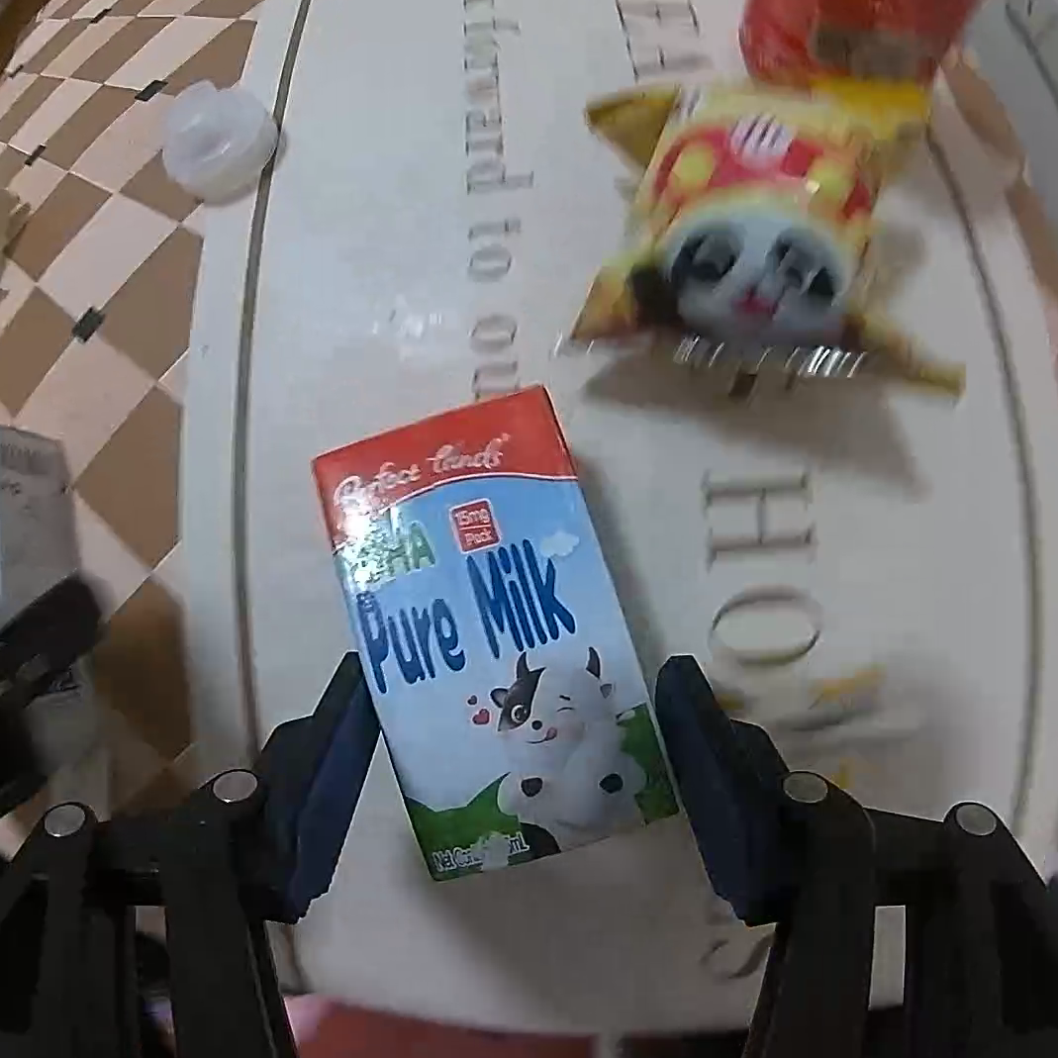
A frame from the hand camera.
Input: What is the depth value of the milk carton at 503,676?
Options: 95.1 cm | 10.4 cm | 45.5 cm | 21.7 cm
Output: 10.4 cm
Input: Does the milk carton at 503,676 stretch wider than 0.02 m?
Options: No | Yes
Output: Yes
